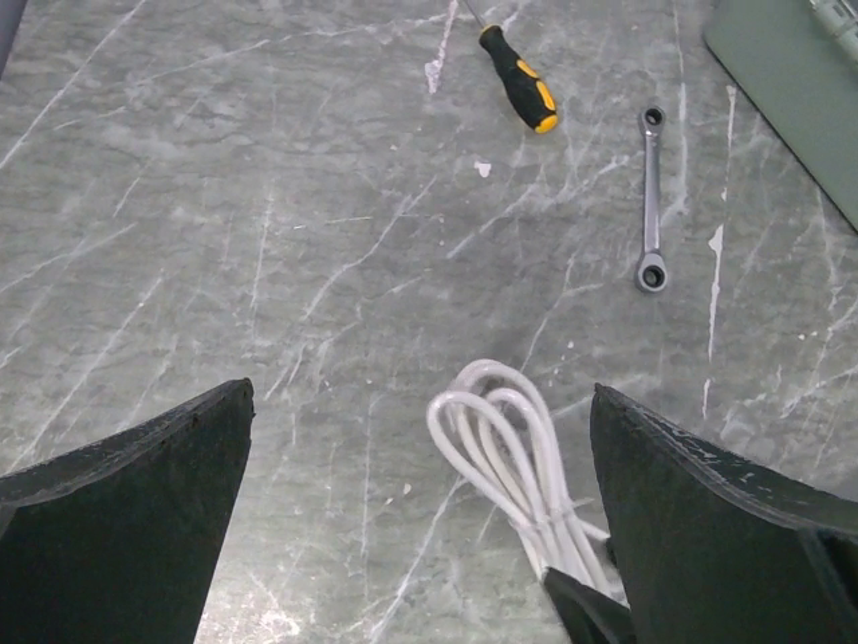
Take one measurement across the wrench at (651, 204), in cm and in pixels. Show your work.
Real span ≈ 14.1 cm
Endpoints: (651, 106), (651, 293)
Span in pixels = 293 - 106 = 187 px
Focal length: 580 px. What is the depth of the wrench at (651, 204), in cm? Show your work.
Depth = focal length * real span / span in pixels = 580 * 14.1 / 187 = 43.7 cm
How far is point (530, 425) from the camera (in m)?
0.337
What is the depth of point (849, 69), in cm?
34.2
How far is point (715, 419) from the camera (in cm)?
39.7
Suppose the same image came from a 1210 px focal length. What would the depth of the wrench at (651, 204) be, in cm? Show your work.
Depth = focal length * real span / span in pixels = 1210 * 14.1 / 187 = 91.2 cm
